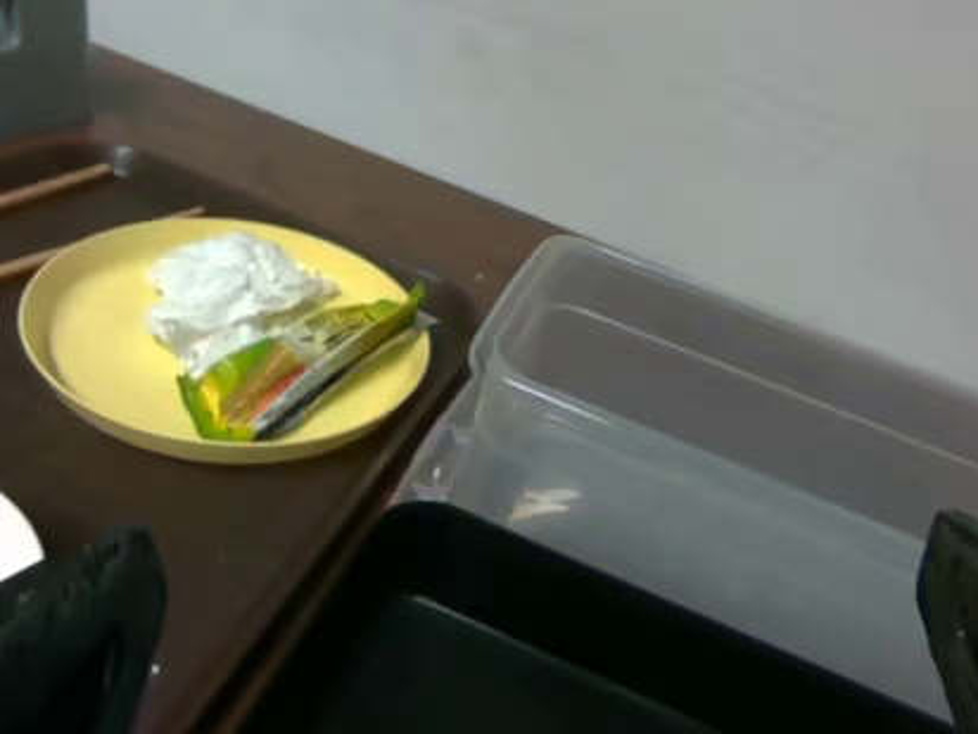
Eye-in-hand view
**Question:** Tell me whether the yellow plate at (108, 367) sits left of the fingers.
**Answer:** Yes

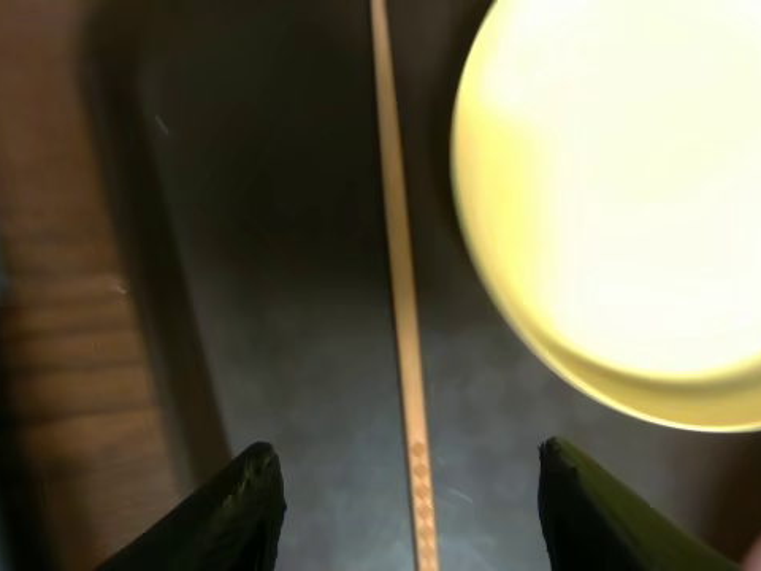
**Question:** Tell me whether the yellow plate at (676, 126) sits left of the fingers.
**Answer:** No

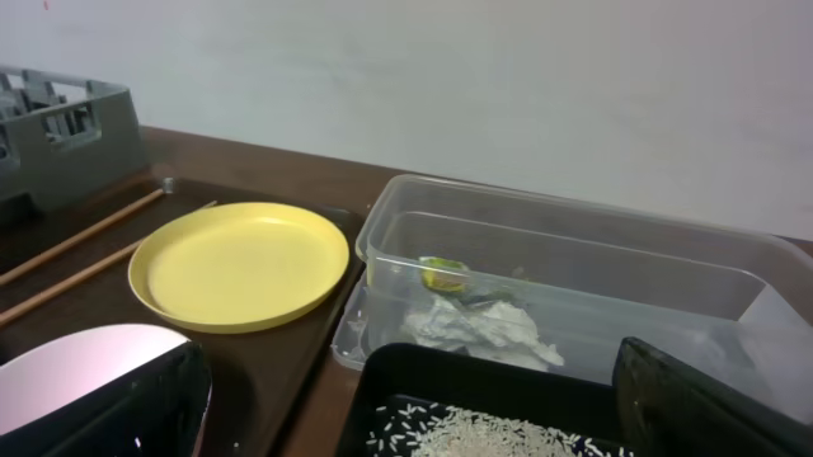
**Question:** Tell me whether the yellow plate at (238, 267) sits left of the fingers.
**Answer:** Yes

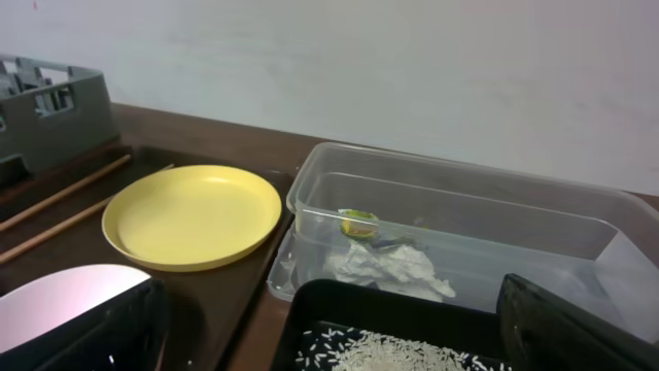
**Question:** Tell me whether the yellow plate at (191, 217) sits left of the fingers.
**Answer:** Yes

